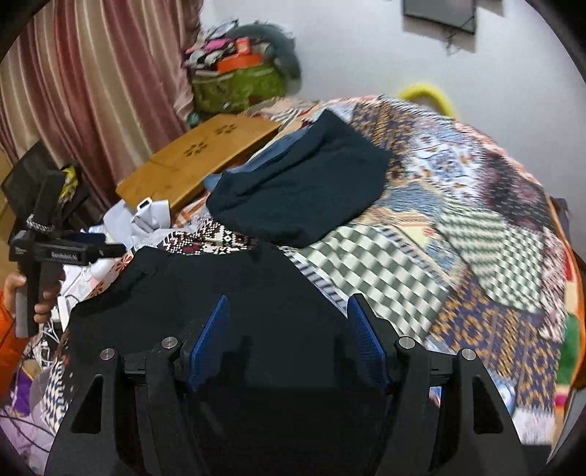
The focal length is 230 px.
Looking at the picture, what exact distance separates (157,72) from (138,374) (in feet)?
5.83

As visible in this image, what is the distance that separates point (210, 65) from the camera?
1067mm

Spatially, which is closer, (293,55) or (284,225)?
(284,225)

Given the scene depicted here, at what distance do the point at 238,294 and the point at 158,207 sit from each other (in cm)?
37.2

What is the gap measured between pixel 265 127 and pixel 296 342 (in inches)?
26.56

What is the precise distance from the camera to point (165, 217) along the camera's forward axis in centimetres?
46.3

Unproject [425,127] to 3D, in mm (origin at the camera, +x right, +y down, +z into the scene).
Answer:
(370, -306, 460)

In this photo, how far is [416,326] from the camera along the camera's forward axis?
0.20 m

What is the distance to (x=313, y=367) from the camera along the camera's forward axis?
0.15m

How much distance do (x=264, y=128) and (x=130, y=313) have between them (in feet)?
2.12

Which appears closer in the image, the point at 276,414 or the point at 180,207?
the point at 276,414

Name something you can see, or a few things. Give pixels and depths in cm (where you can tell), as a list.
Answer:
- folded dark navy garment (303, 182): 39.0 cm
- black pants (227, 293)

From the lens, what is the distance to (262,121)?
2.278 feet

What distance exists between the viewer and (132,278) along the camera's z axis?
0.28 meters

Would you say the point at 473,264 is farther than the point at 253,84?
No

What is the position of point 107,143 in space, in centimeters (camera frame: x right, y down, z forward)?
(-113.3, -63.2, 100.1)

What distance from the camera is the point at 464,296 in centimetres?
22.4

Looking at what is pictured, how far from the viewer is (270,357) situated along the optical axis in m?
0.16
